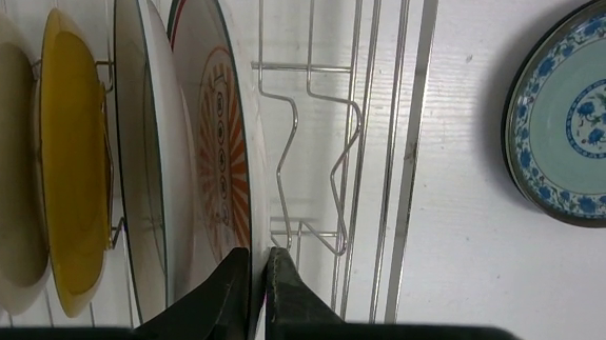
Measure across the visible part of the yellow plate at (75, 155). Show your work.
True size ≈ 12.6 cm
Edge pixels: (67, 17), (83, 307)
Size in the image = √((83 − 67)² + (307 − 17)²) = 290 px
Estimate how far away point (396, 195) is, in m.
0.299
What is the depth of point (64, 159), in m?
0.153
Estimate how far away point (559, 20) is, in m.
0.265
